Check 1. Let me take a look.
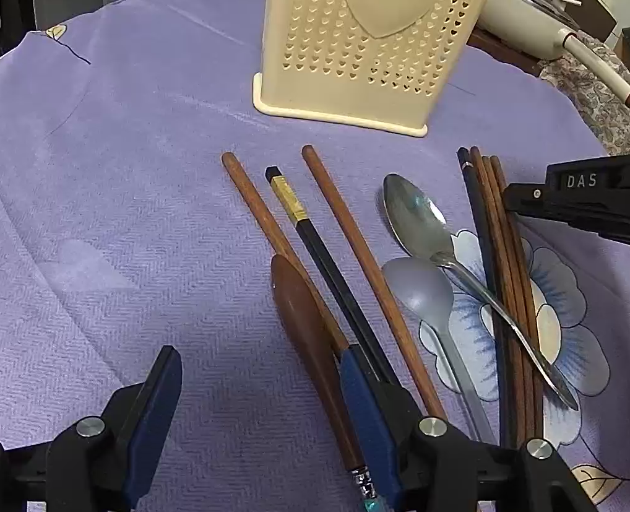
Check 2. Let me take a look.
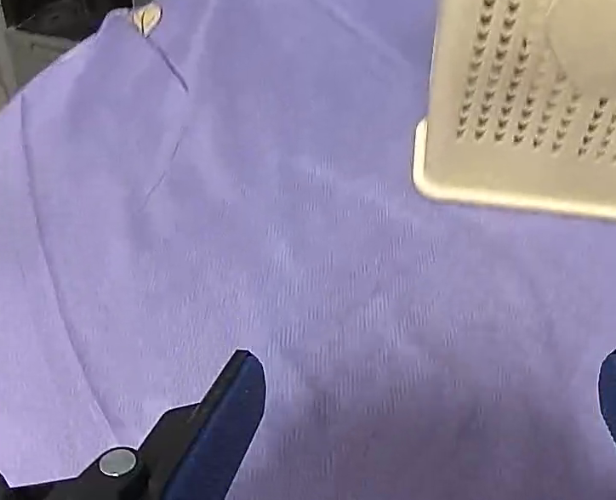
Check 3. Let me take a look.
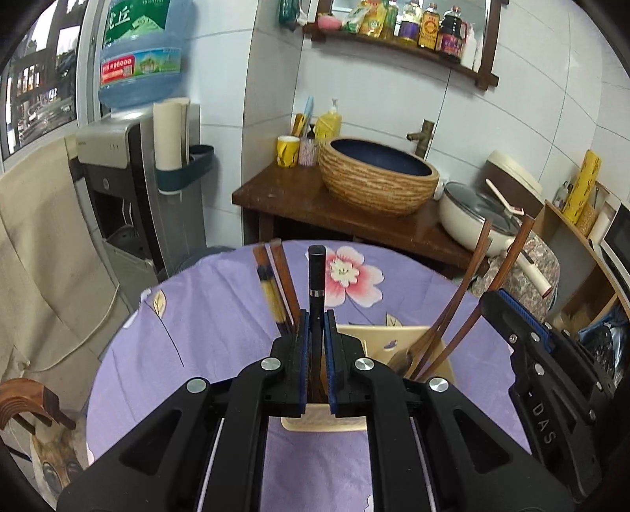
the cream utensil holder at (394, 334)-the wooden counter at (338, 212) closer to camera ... cream utensil holder
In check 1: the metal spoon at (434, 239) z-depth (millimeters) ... 197
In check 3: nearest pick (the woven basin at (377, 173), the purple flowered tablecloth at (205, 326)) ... purple flowered tablecloth
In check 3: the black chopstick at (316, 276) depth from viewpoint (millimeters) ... 108
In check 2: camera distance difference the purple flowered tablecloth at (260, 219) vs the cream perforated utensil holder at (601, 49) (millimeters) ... 74
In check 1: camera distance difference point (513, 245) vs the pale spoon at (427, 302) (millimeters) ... 45
